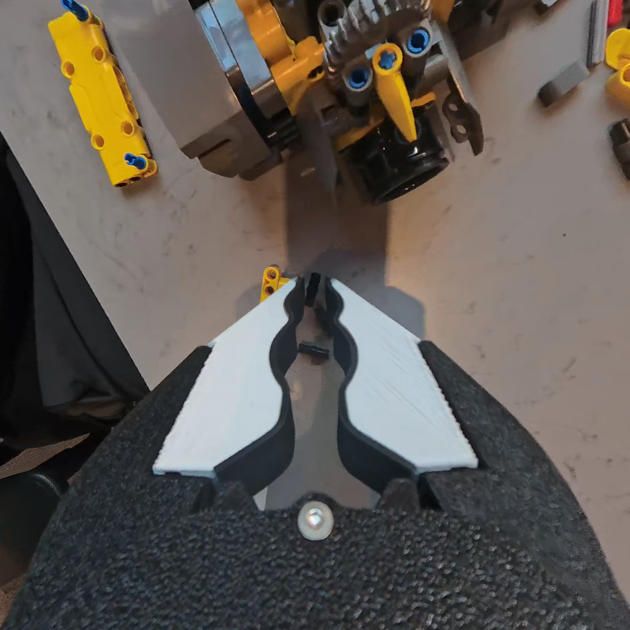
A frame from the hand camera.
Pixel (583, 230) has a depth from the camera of 13.9 centimetres.
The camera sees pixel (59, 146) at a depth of 16.4 centimetres.
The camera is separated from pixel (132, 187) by 16.3 centimetres.
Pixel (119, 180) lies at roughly 15.5 centimetres from the camera.
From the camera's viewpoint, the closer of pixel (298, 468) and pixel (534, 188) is pixel (534, 188).
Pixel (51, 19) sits 15.1 centimetres from the camera.
